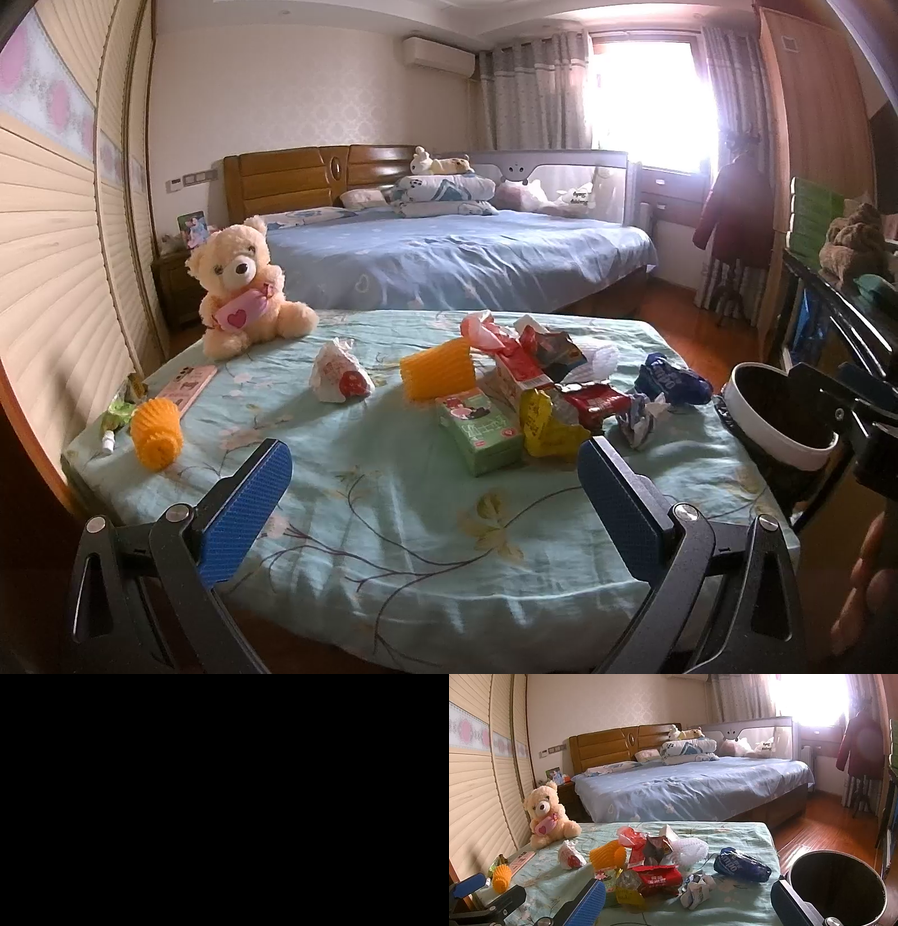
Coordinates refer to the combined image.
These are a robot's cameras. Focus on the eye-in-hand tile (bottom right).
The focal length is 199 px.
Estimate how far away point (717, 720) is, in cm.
322.0
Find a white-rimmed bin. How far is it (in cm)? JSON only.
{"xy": [838, 892], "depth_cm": 30.8}
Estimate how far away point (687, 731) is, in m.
2.038
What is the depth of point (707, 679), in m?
2.979
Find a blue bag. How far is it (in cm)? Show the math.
Pixel: (741, 865)
Opposite edges: (739, 878), (746, 854)
Size in the image = sqrt((746 - 739)**2 + (878 - 854)**2) = 25 px
Real size ~ 4.5 cm
Distance from the camera = focal length * real size / size in the image = 199 * 4.5 / 25 = 35.8 cm
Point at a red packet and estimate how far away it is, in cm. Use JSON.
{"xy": [662, 879], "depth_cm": 30.7}
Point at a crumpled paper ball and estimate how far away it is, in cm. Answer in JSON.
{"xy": [696, 890], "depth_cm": 28.4}
